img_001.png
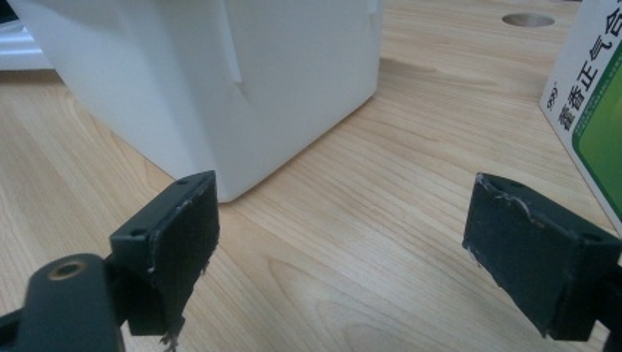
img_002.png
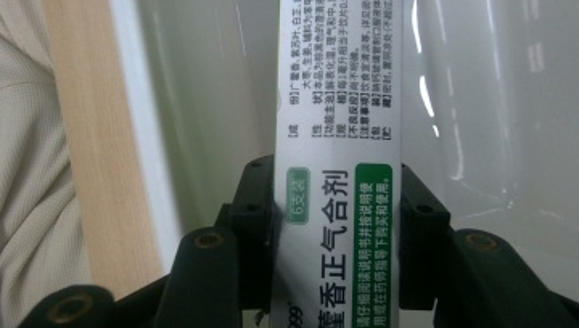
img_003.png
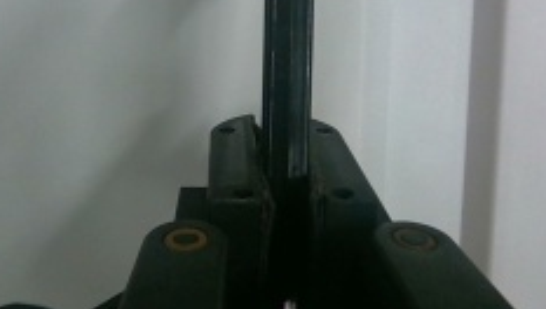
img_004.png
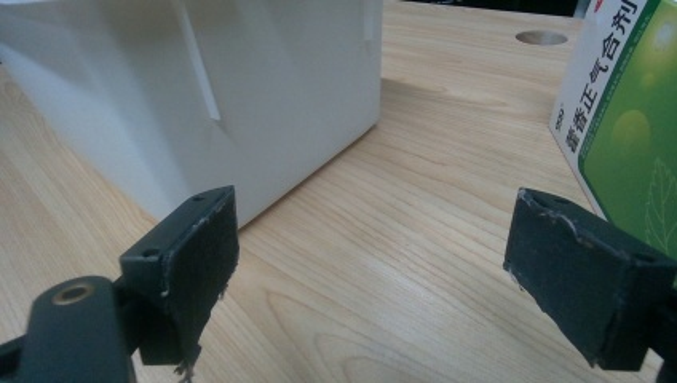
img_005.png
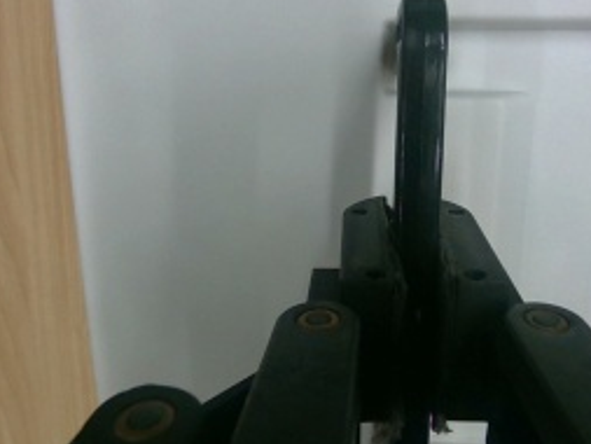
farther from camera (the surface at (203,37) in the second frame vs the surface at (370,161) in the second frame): The surface at (203,37) in the second frame
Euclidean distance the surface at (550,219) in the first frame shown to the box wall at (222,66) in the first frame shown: 0.121 meters
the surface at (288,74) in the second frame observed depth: 0.083 meters
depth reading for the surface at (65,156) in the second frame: 0.284 meters
